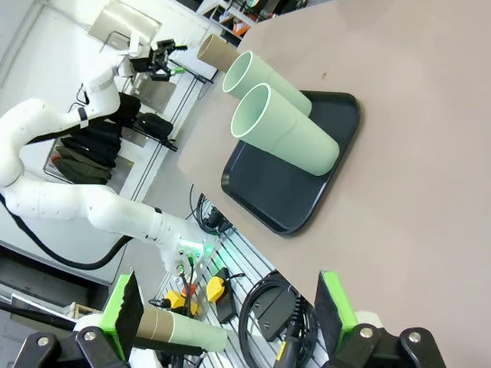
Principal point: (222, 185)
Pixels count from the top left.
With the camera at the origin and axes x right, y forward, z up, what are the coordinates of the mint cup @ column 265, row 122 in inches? 2.2, 16.4, 3.3
